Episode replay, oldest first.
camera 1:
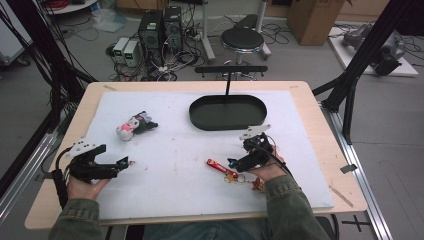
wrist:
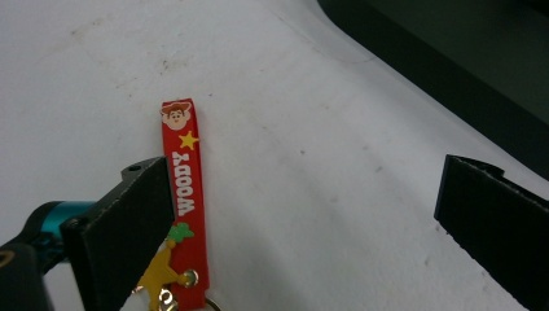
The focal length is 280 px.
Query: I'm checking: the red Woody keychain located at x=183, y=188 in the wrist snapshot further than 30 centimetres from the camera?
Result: no
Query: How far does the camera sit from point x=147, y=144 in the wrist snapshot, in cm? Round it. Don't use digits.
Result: sixteen centimetres
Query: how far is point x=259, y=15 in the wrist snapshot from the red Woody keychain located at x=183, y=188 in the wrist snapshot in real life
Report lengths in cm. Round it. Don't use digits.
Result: fourteen centimetres
